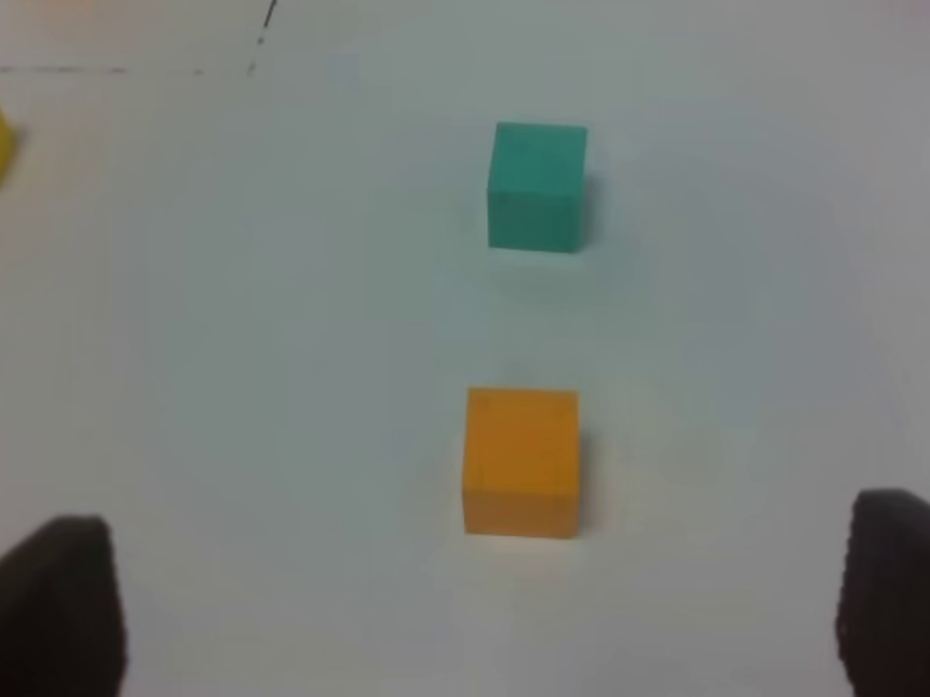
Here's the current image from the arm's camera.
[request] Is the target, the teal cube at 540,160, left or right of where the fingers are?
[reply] Right.
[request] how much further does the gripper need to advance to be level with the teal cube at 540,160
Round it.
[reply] 33 cm.
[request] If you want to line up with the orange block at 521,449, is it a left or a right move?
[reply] Right.
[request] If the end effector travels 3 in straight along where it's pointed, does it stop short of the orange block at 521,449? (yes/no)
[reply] Yes.
